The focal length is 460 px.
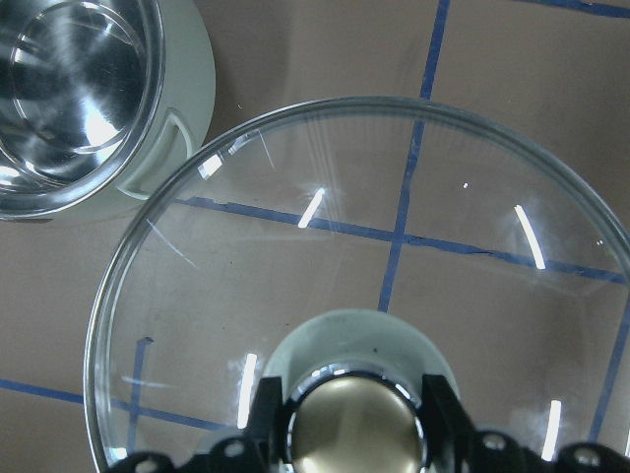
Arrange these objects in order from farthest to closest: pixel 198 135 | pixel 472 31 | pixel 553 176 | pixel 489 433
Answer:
pixel 472 31 → pixel 198 135 → pixel 553 176 → pixel 489 433

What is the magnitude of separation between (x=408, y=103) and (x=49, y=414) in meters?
0.520

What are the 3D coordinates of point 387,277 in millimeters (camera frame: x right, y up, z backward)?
(70, -41, -457)

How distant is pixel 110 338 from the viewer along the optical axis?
8.35 inches

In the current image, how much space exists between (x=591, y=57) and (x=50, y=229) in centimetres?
55.6

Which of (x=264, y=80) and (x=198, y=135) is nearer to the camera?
(x=198, y=135)

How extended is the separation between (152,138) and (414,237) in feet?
0.842

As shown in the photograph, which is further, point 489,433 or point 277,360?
point 277,360

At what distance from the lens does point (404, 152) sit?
1.375ft

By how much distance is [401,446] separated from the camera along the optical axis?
132mm

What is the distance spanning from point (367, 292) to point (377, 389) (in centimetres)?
32.4

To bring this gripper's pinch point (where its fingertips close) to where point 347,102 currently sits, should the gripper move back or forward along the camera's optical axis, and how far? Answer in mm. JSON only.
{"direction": "forward", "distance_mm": 44}

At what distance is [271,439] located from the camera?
125 millimetres

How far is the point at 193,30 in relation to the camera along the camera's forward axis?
1.209 feet

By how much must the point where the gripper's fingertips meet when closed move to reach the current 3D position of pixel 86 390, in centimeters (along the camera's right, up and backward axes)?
(-11.7, -1.2, -4.7)

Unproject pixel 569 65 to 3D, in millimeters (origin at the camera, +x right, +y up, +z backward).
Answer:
(232, 157, -419)

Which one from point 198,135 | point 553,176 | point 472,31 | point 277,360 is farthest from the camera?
point 472,31

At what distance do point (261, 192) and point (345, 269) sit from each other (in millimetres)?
122

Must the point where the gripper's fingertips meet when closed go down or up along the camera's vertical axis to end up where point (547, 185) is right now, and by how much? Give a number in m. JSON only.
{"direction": "up", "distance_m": 0.080}

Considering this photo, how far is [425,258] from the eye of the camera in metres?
0.451

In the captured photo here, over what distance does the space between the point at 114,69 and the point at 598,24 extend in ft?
1.441

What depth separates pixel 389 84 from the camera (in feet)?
1.424

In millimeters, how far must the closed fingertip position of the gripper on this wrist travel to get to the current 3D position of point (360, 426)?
25

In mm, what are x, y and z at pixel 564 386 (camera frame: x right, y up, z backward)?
(247, -150, -456)

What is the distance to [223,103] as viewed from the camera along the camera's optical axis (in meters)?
0.448

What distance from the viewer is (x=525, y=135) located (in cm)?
43.0
